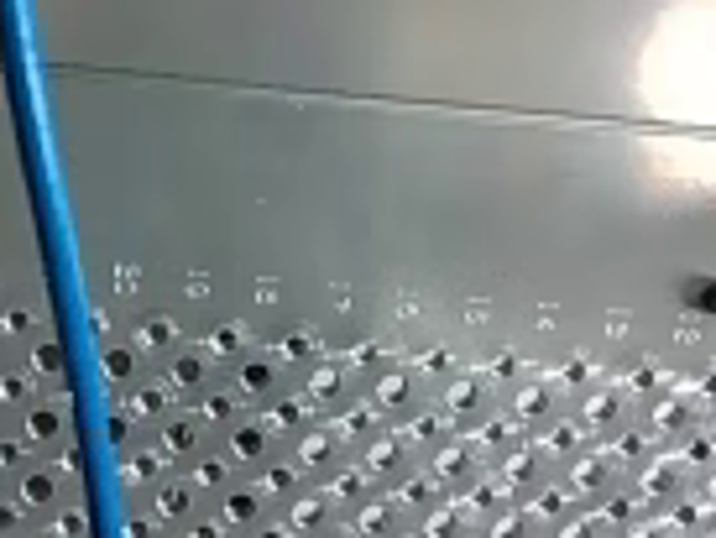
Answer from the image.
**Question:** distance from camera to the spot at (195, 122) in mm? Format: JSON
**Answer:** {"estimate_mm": 432}

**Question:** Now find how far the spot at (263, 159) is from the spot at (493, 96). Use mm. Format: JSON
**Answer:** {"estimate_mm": 64}

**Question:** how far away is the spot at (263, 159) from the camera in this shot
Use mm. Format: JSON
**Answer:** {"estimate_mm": 437}

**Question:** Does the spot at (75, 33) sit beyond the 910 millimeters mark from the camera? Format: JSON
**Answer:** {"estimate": false}

